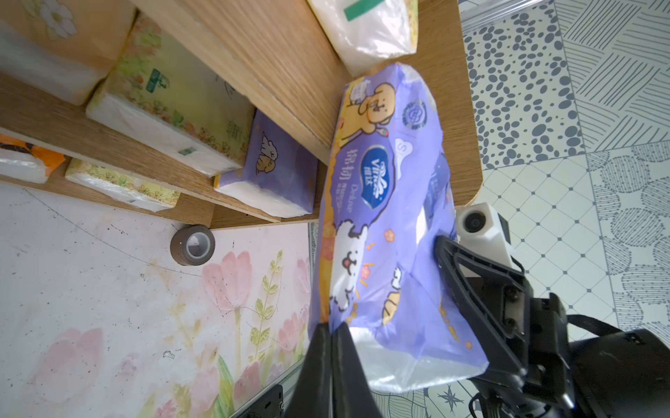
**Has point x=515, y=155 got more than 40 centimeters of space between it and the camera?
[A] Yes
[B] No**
A

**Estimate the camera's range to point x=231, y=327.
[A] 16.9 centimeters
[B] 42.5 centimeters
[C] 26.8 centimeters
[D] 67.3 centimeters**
B

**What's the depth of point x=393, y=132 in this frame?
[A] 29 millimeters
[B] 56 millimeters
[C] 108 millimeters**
C

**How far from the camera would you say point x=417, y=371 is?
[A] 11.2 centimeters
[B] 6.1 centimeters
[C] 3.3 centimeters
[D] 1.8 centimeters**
A

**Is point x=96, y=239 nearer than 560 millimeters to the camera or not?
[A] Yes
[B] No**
A

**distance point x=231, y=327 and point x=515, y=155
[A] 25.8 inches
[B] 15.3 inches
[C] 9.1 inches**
A

